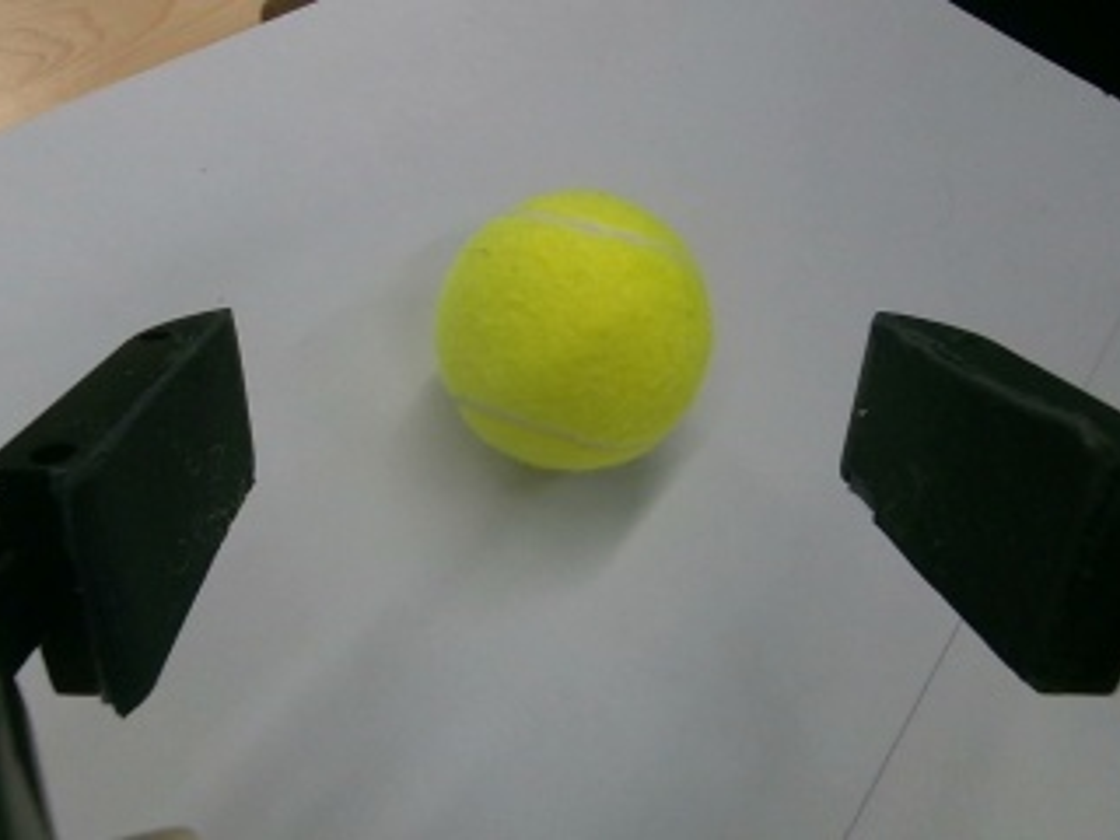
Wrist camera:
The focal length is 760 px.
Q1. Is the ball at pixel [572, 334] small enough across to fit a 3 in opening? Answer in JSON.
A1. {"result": true}

